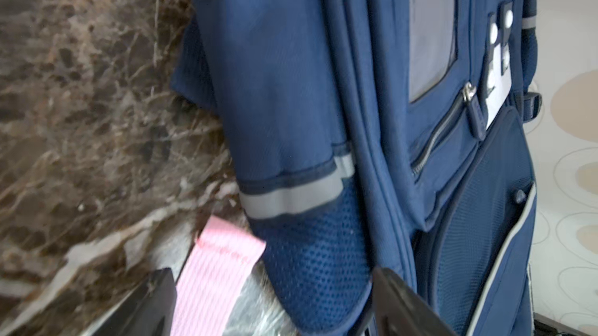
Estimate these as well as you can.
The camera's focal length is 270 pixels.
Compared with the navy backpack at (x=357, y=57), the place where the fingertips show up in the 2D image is lower.
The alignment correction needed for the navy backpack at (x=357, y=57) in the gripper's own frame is 1.2 inches to the right and 2.6 inches up.
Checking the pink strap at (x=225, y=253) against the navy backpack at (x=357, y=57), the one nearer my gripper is the pink strap.
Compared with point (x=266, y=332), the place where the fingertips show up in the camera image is higher.
